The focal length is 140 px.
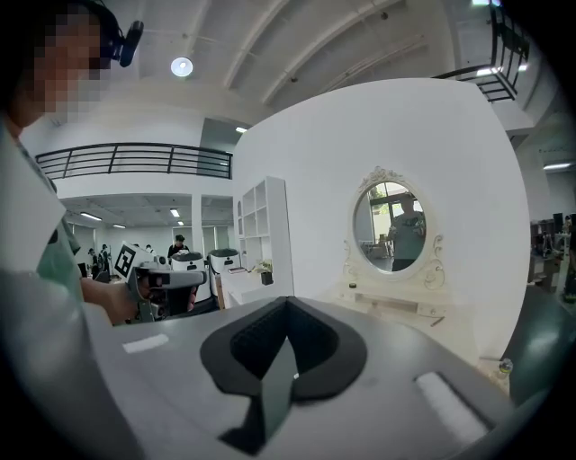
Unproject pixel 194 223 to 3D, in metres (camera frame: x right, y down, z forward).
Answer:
(-2.067, -0.174, 2.691)

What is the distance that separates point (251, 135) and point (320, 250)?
259.7cm

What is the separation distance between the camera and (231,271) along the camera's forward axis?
6.048 ft

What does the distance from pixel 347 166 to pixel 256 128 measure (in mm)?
2164

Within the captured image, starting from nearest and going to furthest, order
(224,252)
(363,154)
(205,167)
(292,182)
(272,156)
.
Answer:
(363,154) < (292,182) < (272,156) < (224,252) < (205,167)

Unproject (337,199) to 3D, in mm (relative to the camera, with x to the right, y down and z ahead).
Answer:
(389, -248, 1001)

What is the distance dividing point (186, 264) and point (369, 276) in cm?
248.0

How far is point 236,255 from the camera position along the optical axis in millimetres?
2423

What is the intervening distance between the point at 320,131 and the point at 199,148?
360.2cm

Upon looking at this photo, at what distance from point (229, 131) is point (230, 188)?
2.394m

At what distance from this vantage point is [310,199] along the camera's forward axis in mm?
1234

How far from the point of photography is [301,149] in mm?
1287

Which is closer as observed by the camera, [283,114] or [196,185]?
[283,114]

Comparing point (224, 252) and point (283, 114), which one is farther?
point (224, 252)

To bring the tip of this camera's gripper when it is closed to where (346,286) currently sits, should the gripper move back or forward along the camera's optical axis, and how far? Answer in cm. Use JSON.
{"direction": "forward", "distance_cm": 75.3}

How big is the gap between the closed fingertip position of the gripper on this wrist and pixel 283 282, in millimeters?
1422

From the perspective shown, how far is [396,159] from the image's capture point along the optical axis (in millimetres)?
630

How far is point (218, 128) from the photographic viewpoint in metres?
3.586

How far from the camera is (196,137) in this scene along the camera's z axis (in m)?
3.087

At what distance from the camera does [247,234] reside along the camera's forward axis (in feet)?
6.143

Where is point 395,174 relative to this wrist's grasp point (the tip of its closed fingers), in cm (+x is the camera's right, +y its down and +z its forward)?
(63.7, -38.3, 53.2)

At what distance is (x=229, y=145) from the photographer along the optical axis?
12.394 ft

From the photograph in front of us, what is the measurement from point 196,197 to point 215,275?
186.6cm

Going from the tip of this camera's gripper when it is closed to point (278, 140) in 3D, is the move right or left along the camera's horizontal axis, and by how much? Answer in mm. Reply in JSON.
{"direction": "left", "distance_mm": 114}

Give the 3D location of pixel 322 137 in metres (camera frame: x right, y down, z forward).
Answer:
(0.317, -0.853, 1.068)

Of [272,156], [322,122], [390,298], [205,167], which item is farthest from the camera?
[205,167]

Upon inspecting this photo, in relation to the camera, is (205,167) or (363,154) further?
(205,167)
